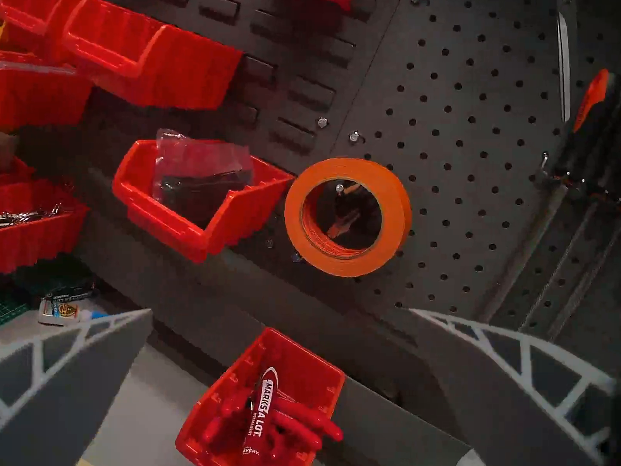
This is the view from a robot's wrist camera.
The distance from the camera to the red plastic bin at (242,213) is three hundred thirty millimetres.
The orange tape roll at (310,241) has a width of one hundred twenty-one millimetres.
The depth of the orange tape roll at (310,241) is three hundred sixty-nine millimetres.
